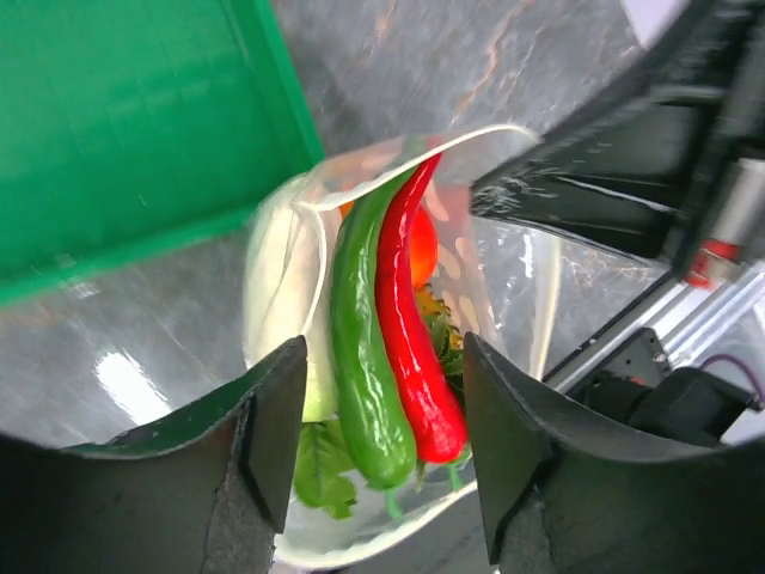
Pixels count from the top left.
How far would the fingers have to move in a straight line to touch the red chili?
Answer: 9.0 centimeters
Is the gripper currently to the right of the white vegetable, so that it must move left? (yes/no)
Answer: yes
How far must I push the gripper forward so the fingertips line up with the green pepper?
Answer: 0.5 centimeters
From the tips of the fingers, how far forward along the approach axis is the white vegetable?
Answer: 5.5 centimeters
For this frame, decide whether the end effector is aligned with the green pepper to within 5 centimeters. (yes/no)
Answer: no
